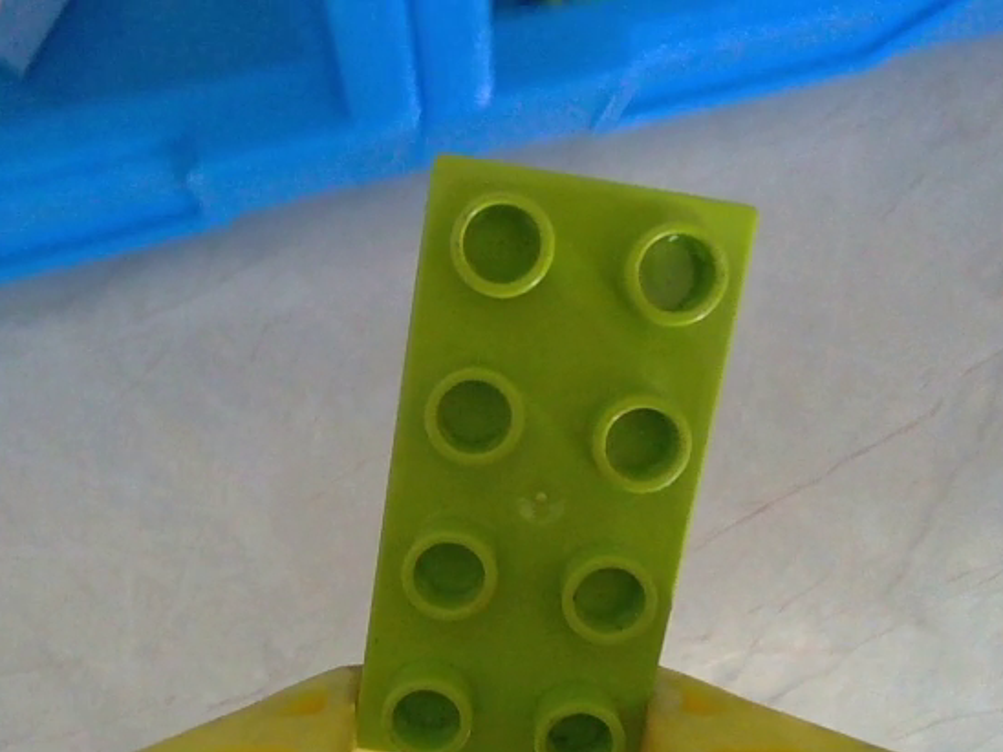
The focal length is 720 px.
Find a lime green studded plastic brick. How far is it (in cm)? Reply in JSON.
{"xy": [573, 299], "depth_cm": 7.4}
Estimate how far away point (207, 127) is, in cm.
11.8
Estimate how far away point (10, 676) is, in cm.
17.1
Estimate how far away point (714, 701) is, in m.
0.079
